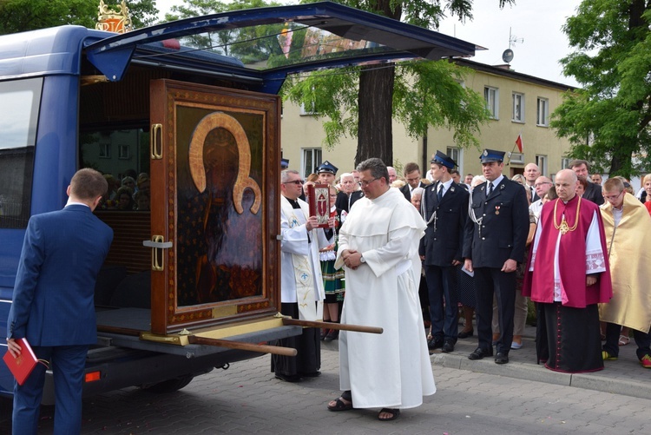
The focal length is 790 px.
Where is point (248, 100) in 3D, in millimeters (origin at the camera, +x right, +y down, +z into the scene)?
(-599, -914, 6160)

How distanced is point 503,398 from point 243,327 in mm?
2692

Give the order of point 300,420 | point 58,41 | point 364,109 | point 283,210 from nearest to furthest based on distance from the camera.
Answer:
point 58,41
point 300,420
point 283,210
point 364,109

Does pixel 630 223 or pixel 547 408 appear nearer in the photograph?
pixel 547 408

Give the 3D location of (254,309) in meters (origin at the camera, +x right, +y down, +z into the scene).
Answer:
(-0.56, 0.73, 6.24)

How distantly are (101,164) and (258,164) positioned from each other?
2042 millimetres

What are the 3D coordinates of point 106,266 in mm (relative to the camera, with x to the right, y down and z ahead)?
(-2009, 453, 7238)

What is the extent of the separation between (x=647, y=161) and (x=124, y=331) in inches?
974

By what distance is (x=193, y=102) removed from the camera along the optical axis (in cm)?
562

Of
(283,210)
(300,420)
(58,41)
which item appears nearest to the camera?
(58,41)

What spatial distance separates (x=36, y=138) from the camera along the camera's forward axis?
523 cm

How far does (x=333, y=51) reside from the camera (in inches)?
234

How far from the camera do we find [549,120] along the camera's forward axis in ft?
129

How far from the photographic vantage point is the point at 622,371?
798cm

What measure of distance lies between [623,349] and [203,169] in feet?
19.1

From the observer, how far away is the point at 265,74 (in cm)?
669

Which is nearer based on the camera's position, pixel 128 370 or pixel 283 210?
pixel 128 370

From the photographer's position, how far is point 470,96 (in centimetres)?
2194

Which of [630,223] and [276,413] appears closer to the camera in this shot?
[276,413]

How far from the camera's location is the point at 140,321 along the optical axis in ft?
20.0

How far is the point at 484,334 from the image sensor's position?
864cm

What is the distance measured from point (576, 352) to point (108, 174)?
492 centimetres

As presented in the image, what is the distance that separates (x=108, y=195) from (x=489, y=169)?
4008 mm
